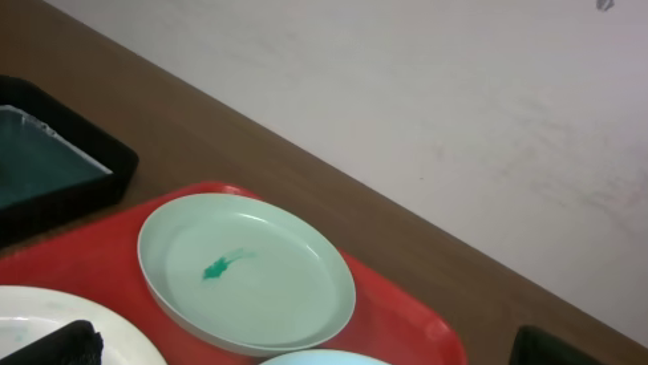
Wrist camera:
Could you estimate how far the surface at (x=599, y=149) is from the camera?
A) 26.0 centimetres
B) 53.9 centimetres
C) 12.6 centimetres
B)

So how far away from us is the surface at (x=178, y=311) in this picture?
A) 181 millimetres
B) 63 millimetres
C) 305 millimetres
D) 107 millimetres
C)

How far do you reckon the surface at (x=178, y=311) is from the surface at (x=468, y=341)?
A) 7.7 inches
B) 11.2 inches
B)

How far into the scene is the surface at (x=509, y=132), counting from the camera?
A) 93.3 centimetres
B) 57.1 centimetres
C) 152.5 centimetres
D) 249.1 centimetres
B)

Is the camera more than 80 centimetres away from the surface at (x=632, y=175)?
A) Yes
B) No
B)

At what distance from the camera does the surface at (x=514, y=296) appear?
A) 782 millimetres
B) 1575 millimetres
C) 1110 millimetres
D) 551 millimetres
D)

